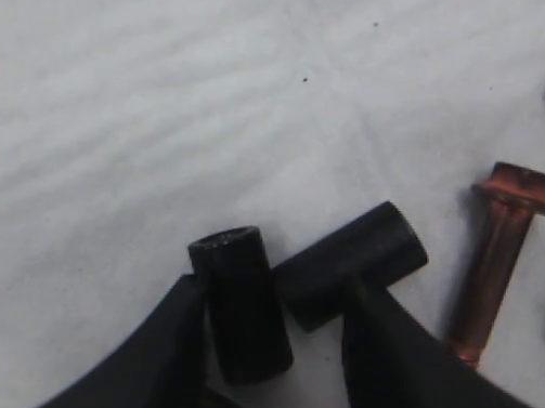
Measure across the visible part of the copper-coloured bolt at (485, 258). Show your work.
Actual size ≈ 4.8 cm
Opposite edges: (445, 331), (534, 170)
Size in pixels = sqrt((534 - 445)^2 + (331 - 170)^2) = 184 px
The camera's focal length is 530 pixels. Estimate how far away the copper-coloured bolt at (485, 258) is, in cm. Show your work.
Distance from the camera = focal length * actual size / size in pixels = 530 * 4.8 / 184 = 13.8 cm
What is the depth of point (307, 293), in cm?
12.5
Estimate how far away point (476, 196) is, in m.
0.142
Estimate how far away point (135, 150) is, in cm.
13.7
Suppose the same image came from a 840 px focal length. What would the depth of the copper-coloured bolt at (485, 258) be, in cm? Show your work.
Distance from the camera = focal length * actual size / size in pixels = 840 * 4.8 / 184 = 21.9 cm
